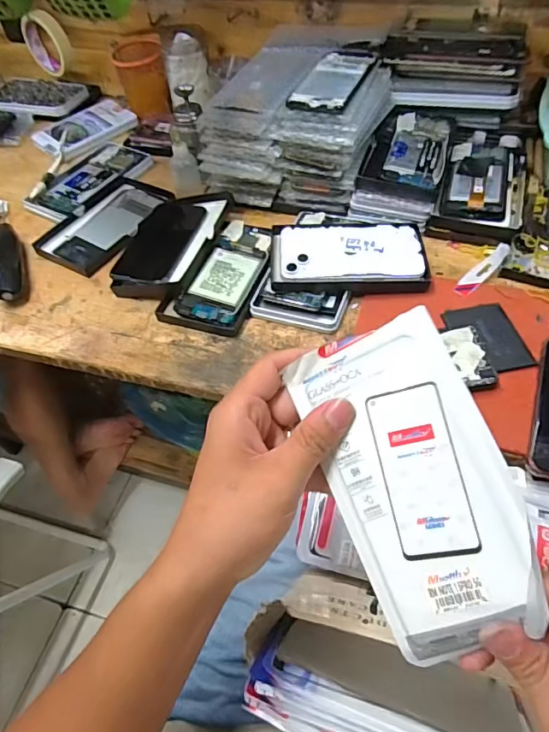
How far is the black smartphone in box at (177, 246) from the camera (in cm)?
61.2
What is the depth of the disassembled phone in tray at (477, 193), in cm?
62.8
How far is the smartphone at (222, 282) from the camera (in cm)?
57.5
